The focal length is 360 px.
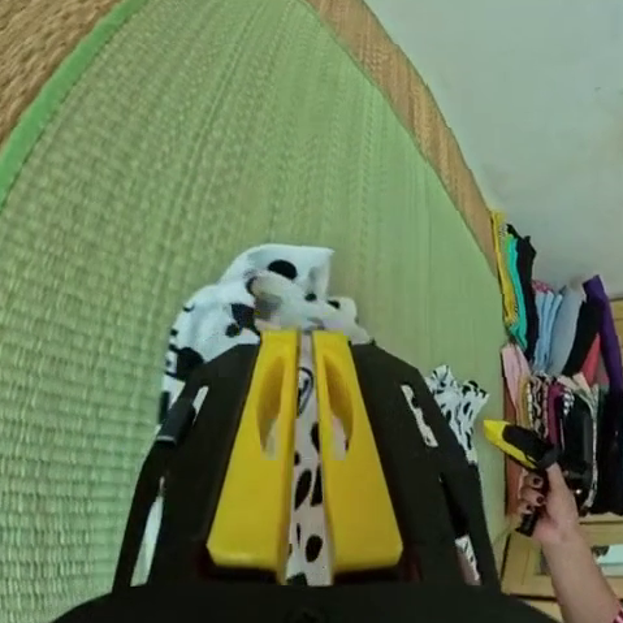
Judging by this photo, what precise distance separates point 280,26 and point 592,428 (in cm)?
125.1

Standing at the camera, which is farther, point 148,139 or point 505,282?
point 505,282

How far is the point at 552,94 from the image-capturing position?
861mm

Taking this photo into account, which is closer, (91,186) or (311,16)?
(91,186)

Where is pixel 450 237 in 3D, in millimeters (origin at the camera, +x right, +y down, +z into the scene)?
(336, -183, 839)

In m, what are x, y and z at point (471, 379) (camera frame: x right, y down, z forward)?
(0.382, 0.155, 0.807)

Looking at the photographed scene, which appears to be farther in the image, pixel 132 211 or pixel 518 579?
pixel 518 579

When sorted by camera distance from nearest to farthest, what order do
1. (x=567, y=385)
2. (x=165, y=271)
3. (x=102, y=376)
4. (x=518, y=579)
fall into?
(x=102, y=376) < (x=165, y=271) < (x=567, y=385) < (x=518, y=579)

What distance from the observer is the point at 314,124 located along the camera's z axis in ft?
1.46

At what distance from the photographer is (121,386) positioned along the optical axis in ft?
0.66

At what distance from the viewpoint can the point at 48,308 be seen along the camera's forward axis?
0.17 m

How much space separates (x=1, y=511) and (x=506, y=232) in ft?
5.38

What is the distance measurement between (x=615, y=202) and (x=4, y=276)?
1826mm

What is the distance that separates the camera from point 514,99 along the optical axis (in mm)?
922

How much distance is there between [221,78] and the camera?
321mm

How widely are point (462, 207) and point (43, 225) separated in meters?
1.05

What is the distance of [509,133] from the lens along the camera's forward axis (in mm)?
1044

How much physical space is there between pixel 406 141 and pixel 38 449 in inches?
31.00

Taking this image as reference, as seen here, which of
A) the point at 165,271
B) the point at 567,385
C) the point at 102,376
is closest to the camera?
the point at 102,376

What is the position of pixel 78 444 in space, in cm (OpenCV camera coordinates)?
(-13.3, 7.3, 17.2)

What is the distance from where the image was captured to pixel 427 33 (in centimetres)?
79.1

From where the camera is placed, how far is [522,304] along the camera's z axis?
1.27m

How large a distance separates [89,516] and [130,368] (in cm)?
9.4
